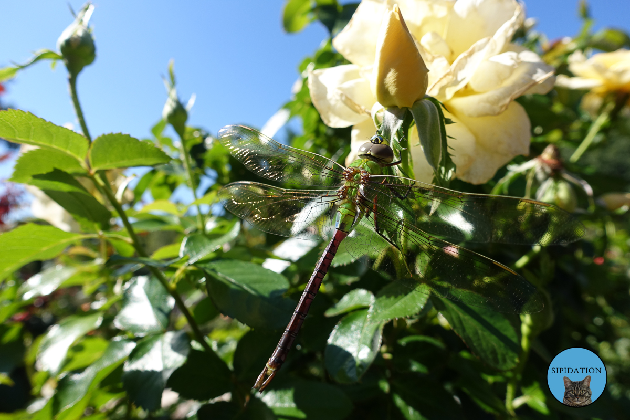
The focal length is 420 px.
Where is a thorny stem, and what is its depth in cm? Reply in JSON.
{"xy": [134, 238], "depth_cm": 14.6}
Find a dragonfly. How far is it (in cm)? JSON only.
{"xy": [387, 226], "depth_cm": 12.9}
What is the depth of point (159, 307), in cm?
14.7
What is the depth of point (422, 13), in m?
0.122
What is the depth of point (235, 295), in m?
0.127
